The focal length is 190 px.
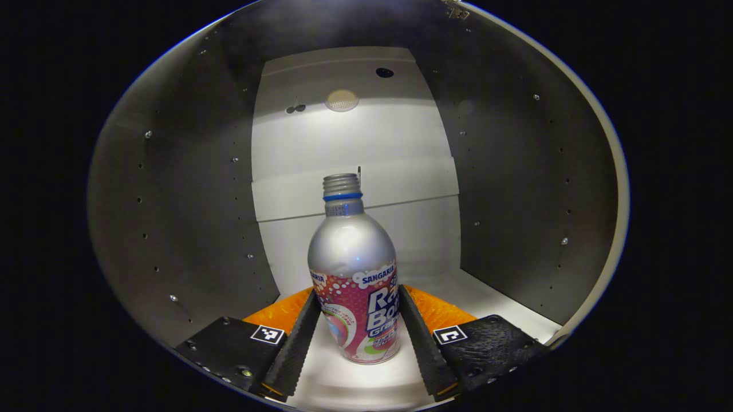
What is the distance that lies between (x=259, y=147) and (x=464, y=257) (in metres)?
0.42

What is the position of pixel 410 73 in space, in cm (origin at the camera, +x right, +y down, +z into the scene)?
(9.6, -31.7, 27.3)

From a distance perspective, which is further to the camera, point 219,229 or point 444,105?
point 444,105

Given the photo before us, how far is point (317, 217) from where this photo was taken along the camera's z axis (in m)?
0.27

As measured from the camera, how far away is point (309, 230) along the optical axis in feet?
0.90

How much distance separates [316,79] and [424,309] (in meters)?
0.41

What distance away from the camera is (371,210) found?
0.27m

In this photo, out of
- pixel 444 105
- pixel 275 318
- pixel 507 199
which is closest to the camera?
pixel 275 318

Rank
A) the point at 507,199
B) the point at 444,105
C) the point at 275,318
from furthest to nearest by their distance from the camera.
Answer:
the point at 444,105, the point at 507,199, the point at 275,318

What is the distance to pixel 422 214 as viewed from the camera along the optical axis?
0.28 meters

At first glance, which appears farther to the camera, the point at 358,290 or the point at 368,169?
the point at 368,169

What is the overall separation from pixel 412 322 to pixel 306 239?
22.0cm

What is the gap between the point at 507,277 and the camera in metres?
0.16

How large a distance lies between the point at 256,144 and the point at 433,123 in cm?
31.7

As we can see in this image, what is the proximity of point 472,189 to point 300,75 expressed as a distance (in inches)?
15.51

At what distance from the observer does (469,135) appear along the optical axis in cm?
20.9

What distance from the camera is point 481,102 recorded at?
0.515 feet

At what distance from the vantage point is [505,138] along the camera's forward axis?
14.3cm

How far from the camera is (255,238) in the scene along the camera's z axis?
0.25 m

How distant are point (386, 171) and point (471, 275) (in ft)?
0.79

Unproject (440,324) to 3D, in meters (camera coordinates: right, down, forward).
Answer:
(0.045, 0.078, 0.080)

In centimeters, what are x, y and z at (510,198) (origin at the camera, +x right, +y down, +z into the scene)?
(16.5, -1.2, 15.9)
